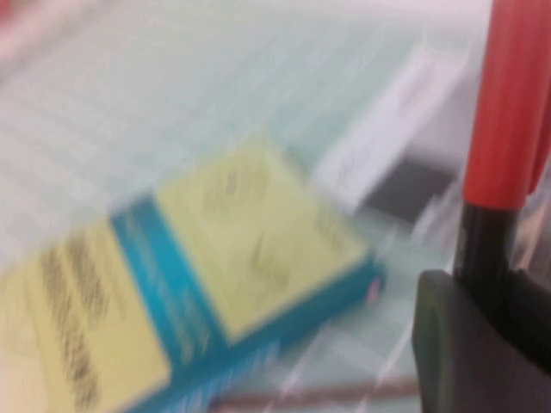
(1) When you look at this picture and think about how far things are from the camera, which would you say is nearer, pixel 397,342 or pixel 440,320?
[A] pixel 440,320
[B] pixel 397,342
Solution: [A] pixel 440,320
(2) When you look at this picture and think about how far things are from the camera, which would you say is nearer, pixel 399,330 or pixel 186,200?
[A] pixel 399,330
[B] pixel 186,200
Solution: [A] pixel 399,330
(3) When you look at this picture and think about how far things are from the camera, which would you say is nearer, pixel 450,389 or pixel 391,342?
[A] pixel 391,342
[B] pixel 450,389
Solution: [B] pixel 450,389
(4) What is the distance between pixel 450,389 and pixel 391,342, measured point to point?
[A] 62 millimeters
[B] 183 millimeters
[C] 315 millimeters
[D] 107 millimeters
Solution: [C] 315 millimeters
(5) how far is it pixel 186,200 to pixel 397,342
[A] 128 millimeters
[B] 227 millimeters
[C] 73 millimeters
[D] 400 millimeters
Solution: [B] 227 millimeters
(6) Less than 600 millimeters between the lens and pixel 113,52?
[A] Yes
[B] No
Solution: [B] No
(7) Distance from pixel 113,52 to pixel 440,320?
[A] 414 millimeters
[B] 216 millimeters
[C] 792 millimeters
Solution: [C] 792 millimeters
